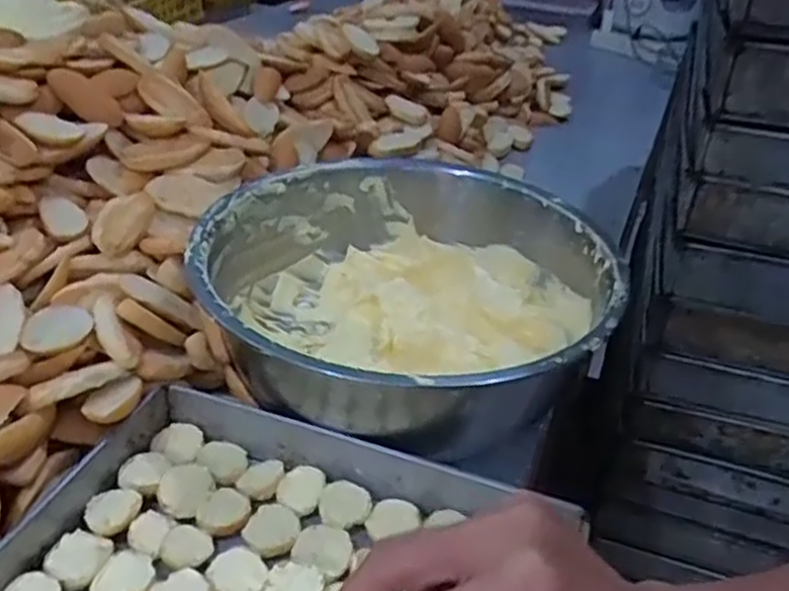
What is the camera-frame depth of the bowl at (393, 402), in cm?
69.2
